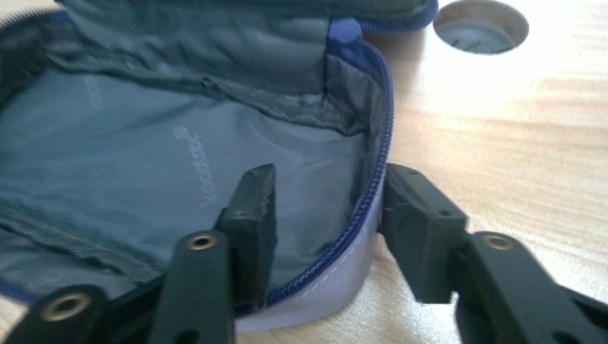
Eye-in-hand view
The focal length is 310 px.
Query: Report the point-to-point distance between the surface at (x=208, y=15) and the surface at (x=435, y=152). No need to be exact. Don't use digits.
Result: twelve centimetres
Query: Report the point-to-point distance between the surface at (x=439, y=250) and the surface at (x=248, y=151). No need to be exact. Don't use digits.
Result: nine centimetres
Query: Report the point-to-point distance between the surface at (x=218, y=263) and the surface at (x=505, y=230). No need to be exact. Don't use digits.
Result: eleven centimetres
Query: From the camera, how far is the surface at (x=248, y=151)? No need to be exact. Don't use digits.
Result: fourteen centimetres
Query: Estimate the extra distance from the camera to the surface at (x=208, y=15) compared with the surface at (x=505, y=230). No need to be exact. Don't use digits.
Result: three centimetres
Query: In this image, is the surface at (x=521, y=156) over 5.6 centimetres away from the camera? Return a boolean.
Result: true
Query: i need the depth for the surface at (x=439, y=250)
No need to be exact. Don't use digits.
Result: seven centimetres
